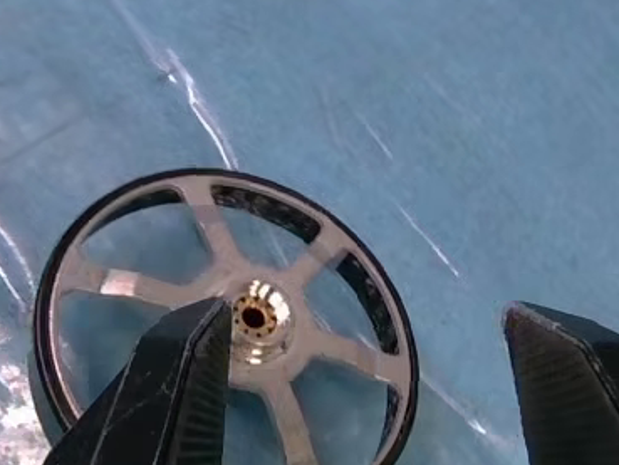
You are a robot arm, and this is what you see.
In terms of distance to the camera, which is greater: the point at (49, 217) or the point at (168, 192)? The point at (49, 217).
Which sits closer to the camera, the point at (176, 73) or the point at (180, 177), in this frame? The point at (180, 177).
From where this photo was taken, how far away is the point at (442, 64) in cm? 21.2 cm.
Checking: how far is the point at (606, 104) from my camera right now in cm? 22.1 cm.
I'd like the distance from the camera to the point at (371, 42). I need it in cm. 21.0 cm.
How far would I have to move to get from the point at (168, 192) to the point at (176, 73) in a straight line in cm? 6.2 cm.
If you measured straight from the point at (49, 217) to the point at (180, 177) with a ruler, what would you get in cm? 3.6 cm.
